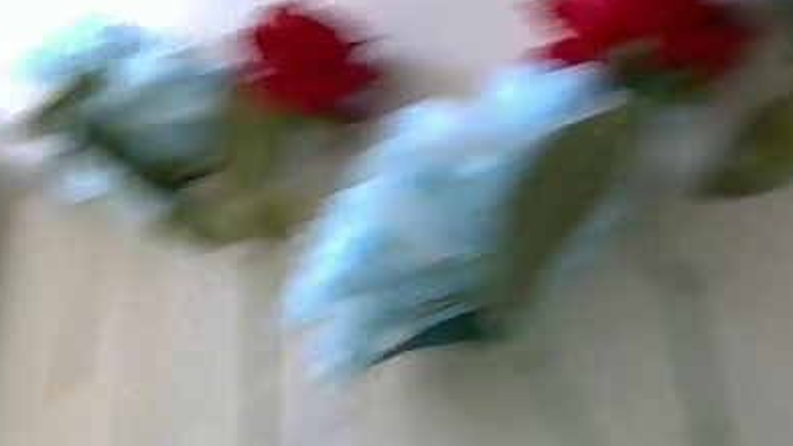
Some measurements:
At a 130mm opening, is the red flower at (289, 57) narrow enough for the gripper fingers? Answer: yes
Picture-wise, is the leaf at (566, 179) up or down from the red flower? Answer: down
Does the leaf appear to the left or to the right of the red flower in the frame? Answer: right
